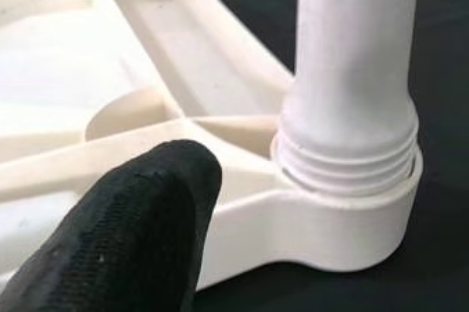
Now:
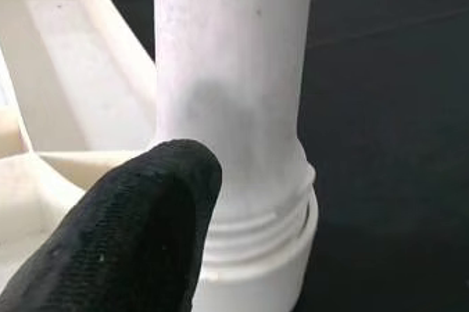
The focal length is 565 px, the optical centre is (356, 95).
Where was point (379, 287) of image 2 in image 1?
[463, 234]
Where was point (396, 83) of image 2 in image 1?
[460, 68]
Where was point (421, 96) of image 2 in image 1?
out of view
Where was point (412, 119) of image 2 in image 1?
out of view
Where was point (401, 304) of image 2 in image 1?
out of view
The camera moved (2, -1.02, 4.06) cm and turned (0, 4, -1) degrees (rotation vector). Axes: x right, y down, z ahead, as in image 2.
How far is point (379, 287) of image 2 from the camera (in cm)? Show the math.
Same point in image 1: (463, 234)
Lens distortion: small
With the camera's turn undone = (463, 234) rotated by (0, -4, 1) degrees = (420, 234)
Disparity in y = 234 - 287 = -53 px
Pixels from centre = 234 - 95 = 139 px
Depth = (focal length · move down - pixels from centre · move ahead) / disparity = (565 · (-1.02) - 139 · 4.06) / (-53) = (-576.3 - 564.34) / (-53) = -1140.64 / (-53) = 21.5 cm
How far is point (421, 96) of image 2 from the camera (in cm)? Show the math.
Same point in image 1: out of view, so can't triangulate
Estimated depth ≈ 33.5 cm
